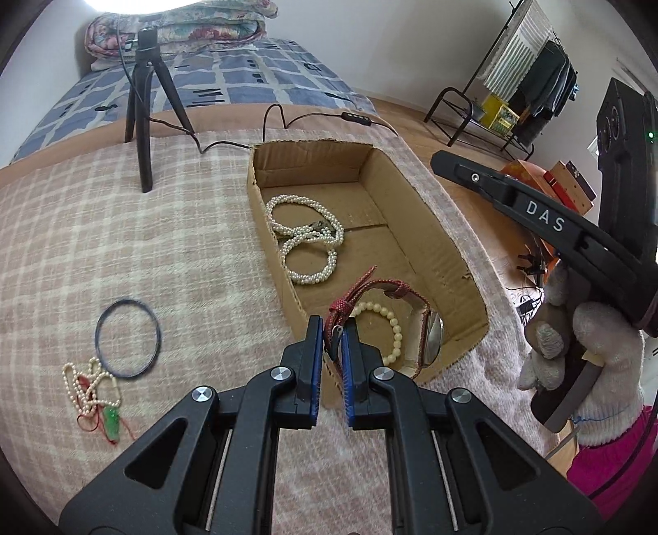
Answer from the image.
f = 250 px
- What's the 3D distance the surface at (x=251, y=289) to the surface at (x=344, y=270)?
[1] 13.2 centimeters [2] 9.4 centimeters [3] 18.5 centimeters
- [2] 9.4 centimeters
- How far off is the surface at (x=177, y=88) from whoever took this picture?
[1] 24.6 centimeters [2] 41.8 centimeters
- [2] 41.8 centimeters
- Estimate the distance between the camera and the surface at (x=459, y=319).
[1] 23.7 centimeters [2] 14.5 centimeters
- [1] 23.7 centimeters
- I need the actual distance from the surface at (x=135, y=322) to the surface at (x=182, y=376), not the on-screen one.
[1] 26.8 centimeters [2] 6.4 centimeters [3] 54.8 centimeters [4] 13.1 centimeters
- [2] 6.4 centimeters
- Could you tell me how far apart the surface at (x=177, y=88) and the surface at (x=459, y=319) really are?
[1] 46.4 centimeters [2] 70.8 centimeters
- [2] 70.8 centimeters
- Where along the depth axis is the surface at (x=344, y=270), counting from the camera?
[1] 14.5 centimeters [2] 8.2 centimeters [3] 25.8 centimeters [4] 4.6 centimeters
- [3] 25.8 centimeters
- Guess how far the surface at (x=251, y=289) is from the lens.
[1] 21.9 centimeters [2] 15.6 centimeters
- [1] 21.9 centimeters
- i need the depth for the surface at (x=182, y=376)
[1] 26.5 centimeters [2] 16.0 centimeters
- [2] 16.0 centimeters
